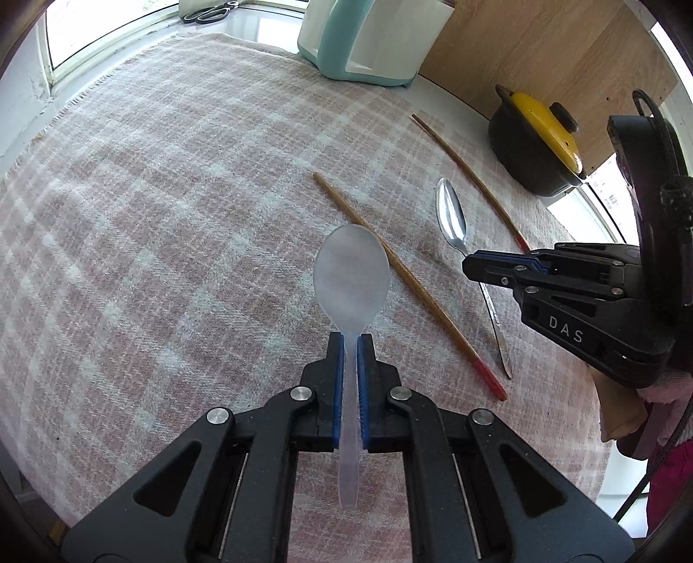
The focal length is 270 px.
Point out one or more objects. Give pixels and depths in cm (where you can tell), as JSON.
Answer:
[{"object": "checked cloth", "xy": [173, 216], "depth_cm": 14.2}, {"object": "metal spoon", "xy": [451, 216], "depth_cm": 19.0}, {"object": "clear plastic spoon", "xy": [351, 277]}, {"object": "wooden board", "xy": [541, 56]}]

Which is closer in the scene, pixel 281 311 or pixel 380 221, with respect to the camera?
pixel 281 311

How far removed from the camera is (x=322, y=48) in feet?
0.620

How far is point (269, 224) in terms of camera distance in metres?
0.162

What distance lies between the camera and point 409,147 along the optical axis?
23.5 cm

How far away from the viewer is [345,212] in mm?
181

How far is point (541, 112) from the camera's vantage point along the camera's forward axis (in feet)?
0.742

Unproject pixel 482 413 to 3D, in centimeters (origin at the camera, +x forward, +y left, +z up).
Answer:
(6.4, -4.0, -4.1)

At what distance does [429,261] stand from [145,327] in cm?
19.2

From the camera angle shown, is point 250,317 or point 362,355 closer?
point 362,355

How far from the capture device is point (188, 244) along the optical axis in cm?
14.0

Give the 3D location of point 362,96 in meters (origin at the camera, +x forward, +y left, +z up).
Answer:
(0.248, -0.017, 0.195)

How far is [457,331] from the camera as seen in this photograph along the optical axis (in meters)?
0.170

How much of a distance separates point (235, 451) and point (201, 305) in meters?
0.092

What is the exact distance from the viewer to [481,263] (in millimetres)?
164

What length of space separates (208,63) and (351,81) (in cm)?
17.7

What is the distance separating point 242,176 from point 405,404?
17.0cm

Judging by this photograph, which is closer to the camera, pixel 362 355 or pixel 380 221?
pixel 362 355
